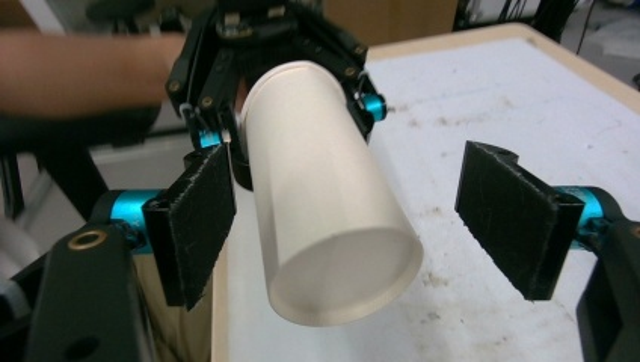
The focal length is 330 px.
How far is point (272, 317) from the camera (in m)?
0.267
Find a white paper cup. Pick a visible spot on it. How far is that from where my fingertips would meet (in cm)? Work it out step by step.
Where the fingertips would meet: pixel (345, 199), depth ~ 11.2 cm
White paper cup: pixel (343, 246), depth ~ 8.9 cm
Ahead = object depth - fingertip depth = 8.9 - 11.2 = -2.3 cm
Right of the fingertips ~ -0.2 cm
Down from the fingertips ~ 1.1 cm
Straight-line distance = sqrt(ahead**2 + right**2 + down**2) = sqrt((-2.3)**2 + (-0.2)**2 + 1.1**2) = 2.6 cm
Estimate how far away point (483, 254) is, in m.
0.289
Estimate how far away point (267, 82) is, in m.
0.156
